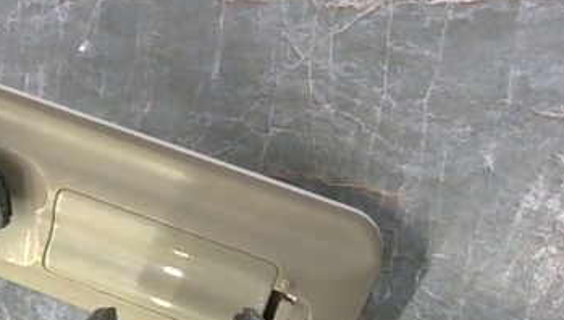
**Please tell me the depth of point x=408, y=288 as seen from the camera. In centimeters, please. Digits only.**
17.4

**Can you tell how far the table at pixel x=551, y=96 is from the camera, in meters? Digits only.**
0.159

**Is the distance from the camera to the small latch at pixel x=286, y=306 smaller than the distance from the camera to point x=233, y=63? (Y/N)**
Y

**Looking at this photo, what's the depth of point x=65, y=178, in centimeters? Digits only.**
16.2

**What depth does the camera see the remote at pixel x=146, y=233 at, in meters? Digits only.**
0.161

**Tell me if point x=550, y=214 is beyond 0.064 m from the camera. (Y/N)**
Y

